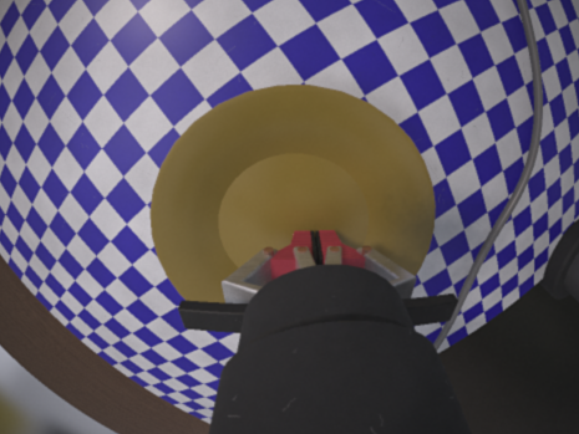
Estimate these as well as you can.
Measured from the camera, the plate at (287, 184) is 5.3 in away.
Measured from the camera, point (274, 192) is 5.4 in away.
Measured from the camera, the closer of point (537, 243) and point (433, 127) is point (433, 127).
Point (123, 188) sits 5.4 in from the camera.
Point (544, 259) is at a depth of 6.9 in.
From the lens, point (401, 15) is about 4.0 in away.
Point (503, 347) lies at roughly 14.9 in from the camera.
